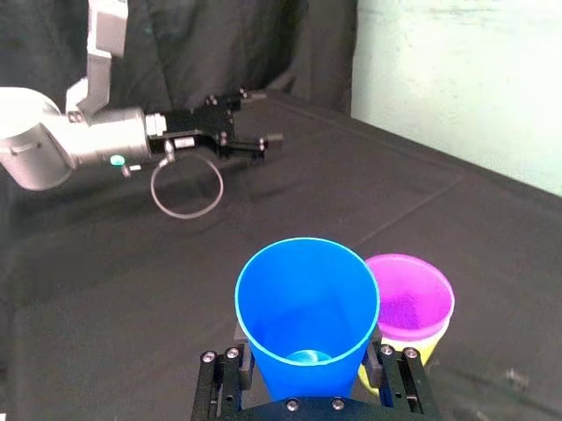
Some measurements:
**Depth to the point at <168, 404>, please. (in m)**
0.27

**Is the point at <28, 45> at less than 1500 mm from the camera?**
Yes.

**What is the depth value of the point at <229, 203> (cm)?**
48

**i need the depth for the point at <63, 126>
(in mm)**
342

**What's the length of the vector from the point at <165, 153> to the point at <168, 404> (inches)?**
10

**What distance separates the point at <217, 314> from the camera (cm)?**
33

